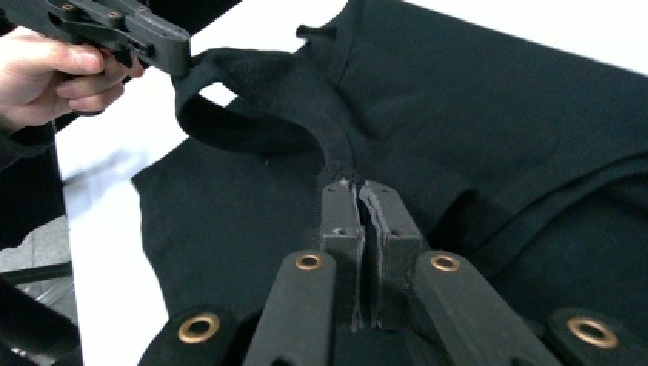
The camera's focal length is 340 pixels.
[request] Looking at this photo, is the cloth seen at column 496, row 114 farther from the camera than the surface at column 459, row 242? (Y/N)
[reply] Y
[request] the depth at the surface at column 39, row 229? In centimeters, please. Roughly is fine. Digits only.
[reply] 140
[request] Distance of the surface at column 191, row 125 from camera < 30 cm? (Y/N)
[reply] Y
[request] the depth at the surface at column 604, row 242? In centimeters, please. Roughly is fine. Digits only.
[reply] 16
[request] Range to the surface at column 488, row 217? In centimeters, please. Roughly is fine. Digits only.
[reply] 18
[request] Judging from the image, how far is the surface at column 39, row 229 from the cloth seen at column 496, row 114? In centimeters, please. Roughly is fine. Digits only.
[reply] 179
